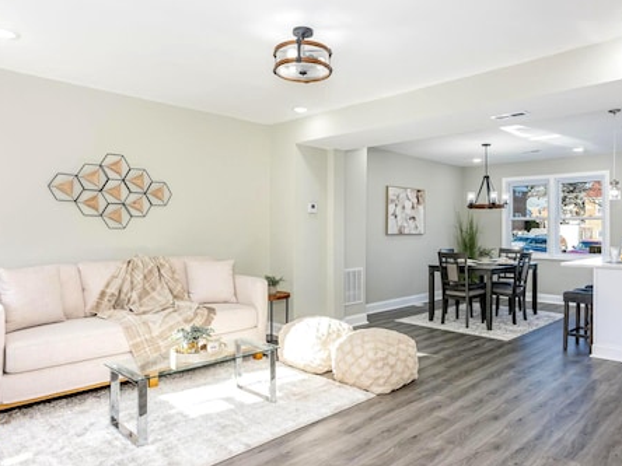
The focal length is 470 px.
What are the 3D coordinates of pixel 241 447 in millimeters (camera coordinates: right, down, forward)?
(-390, 1227, 2777)

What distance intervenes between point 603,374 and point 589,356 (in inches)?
23.2

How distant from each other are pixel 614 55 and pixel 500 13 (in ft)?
3.00

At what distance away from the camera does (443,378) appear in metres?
3.93

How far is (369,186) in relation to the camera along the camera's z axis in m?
7.10

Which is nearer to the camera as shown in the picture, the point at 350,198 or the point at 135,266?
the point at 135,266

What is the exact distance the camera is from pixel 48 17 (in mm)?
3033

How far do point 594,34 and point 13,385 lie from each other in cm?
439

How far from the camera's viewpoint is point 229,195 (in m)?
5.48

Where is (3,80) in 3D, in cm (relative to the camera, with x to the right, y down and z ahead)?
(-246, -123, 404)

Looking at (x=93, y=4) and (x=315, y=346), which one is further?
(x=315, y=346)

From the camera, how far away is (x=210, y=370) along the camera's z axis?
165 inches

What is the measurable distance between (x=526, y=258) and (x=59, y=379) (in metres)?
5.36

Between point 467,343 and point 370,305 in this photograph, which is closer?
point 467,343

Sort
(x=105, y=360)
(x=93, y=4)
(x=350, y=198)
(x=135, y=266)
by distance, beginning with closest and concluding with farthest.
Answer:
1. (x=93, y=4)
2. (x=105, y=360)
3. (x=135, y=266)
4. (x=350, y=198)

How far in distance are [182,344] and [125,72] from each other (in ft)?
7.54

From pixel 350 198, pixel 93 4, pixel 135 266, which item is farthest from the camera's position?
pixel 350 198

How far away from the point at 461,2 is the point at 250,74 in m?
1.93

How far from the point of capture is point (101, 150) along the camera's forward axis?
4577mm

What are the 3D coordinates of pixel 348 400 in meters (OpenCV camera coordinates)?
(0.28, 1.22, 3.44)

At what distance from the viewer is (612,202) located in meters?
7.16

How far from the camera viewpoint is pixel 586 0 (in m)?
2.51

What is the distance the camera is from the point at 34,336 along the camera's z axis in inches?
134
